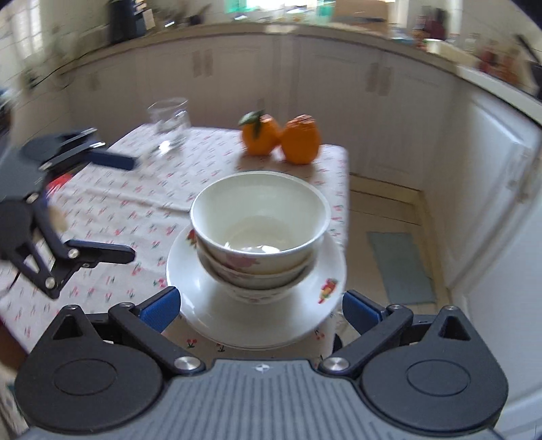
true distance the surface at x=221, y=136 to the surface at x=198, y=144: 6 centimeters
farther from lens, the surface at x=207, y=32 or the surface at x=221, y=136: the surface at x=207, y=32
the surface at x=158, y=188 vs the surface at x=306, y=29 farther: the surface at x=306, y=29
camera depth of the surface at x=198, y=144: 51 centimeters
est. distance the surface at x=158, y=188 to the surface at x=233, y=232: 24 centimeters
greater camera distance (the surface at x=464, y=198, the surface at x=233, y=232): the surface at x=464, y=198
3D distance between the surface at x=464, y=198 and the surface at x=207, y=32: 128 centimeters
